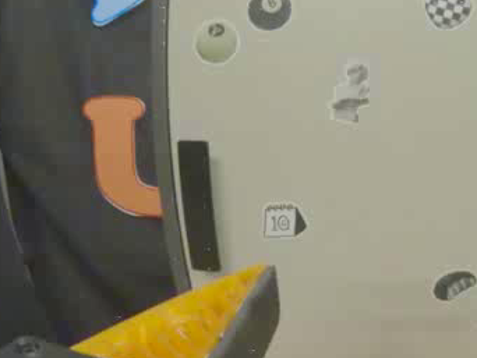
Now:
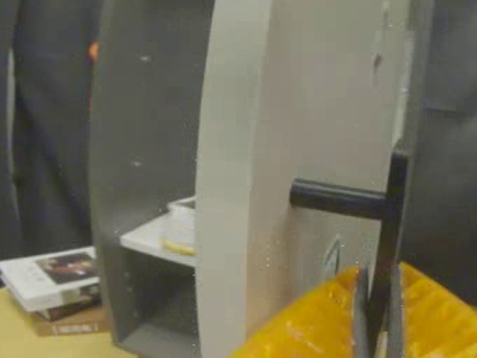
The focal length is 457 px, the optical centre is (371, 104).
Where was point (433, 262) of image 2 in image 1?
out of view
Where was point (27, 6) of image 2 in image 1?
[7, 61]
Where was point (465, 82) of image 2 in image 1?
out of view
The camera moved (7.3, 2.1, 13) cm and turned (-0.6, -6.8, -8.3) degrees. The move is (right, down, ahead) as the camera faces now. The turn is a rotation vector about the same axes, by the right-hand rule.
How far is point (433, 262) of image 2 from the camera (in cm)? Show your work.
Match in image 1: out of view, so can't triangulate
Depth ≈ 102.5 cm
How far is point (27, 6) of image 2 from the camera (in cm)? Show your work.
Match in image 1: (7, 61)
Lens distortion: too large to triangulate
Depth ≈ 95.8 cm
